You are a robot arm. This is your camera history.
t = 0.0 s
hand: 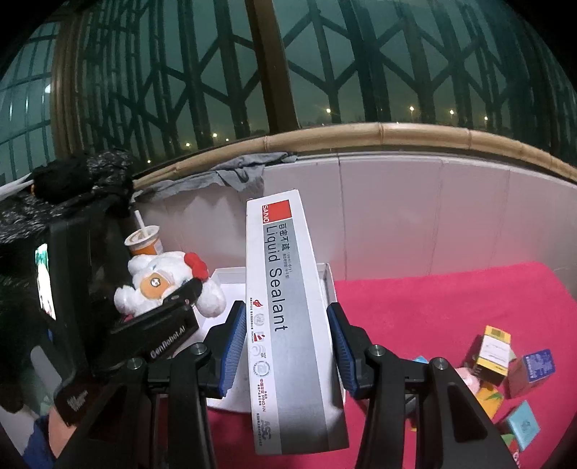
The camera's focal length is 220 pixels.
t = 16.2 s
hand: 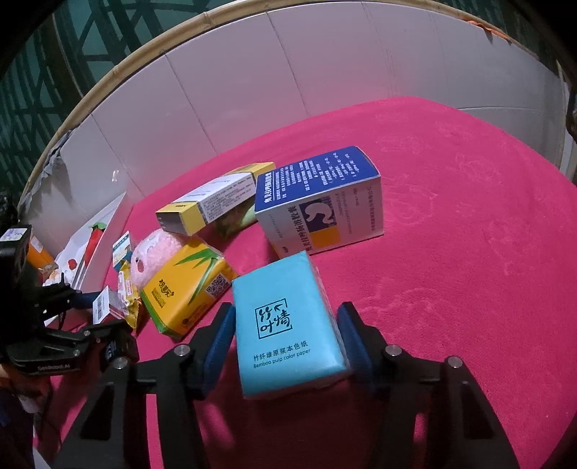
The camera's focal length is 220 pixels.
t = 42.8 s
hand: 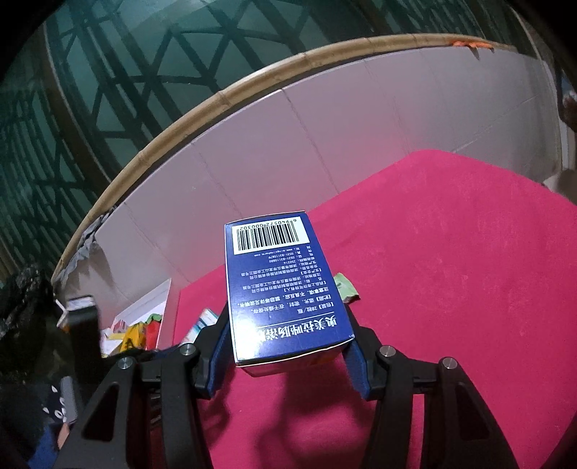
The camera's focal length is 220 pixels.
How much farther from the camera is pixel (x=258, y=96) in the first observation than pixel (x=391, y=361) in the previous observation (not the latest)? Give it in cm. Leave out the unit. 43.5
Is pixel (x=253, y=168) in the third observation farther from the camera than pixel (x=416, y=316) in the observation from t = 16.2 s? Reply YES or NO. YES
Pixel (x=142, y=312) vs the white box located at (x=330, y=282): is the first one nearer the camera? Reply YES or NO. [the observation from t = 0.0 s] YES
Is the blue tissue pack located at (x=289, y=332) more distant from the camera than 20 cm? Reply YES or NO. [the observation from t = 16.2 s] NO
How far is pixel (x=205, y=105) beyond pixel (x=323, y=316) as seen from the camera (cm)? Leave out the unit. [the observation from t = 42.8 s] 26.2
